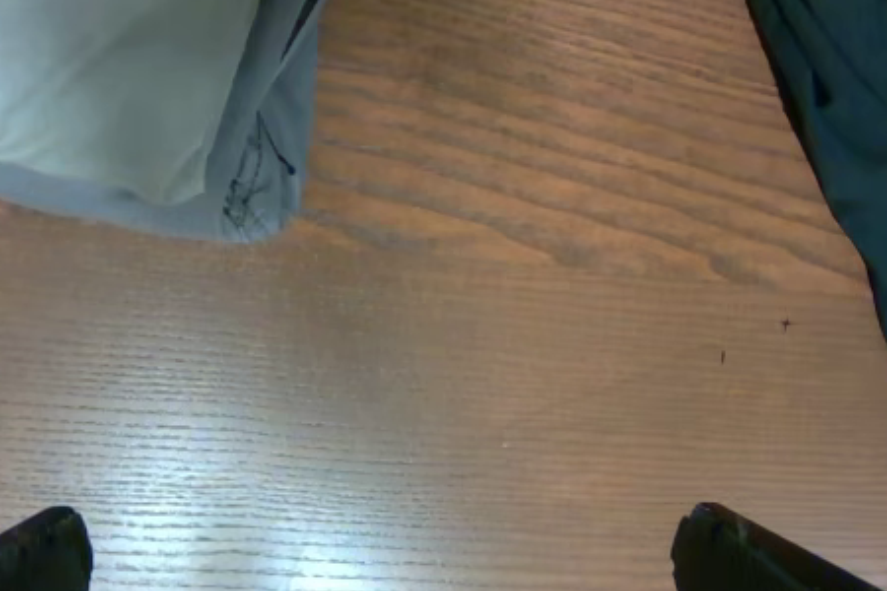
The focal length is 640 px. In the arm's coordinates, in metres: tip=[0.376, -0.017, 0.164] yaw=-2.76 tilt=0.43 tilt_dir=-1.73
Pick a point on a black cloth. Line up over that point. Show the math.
Black cloth: at (882, 26)
Spot straight below the gripper: (286, 356)
Offset right in the image ~ 0.284 m
Offset up in the image ~ 0.154 m
Image right, in the arm's axes = (cos(yaw), sin(yaw)) = (cos(-2.76), sin(-2.76)) = (-0.928, -0.372)
Image up, in the arm's axes = (-sin(yaw), cos(yaw)) = (0.372, -0.928)
Move = offset right * image right + offset up * image up = 0.284 * (-0.928, -0.372) + 0.154 * (0.372, -0.928) = (-0.206, -0.249) m
Goal = tip + move = (0.376, -0.017) + (-0.206, -0.249) = (0.170, -0.266) m
Length of the move = sqrt((-0.206)**2 + (-0.249)**2) = 0.323 m
Lined up before the move (within 0.02 m)? 0.323 >= 0.02, so no
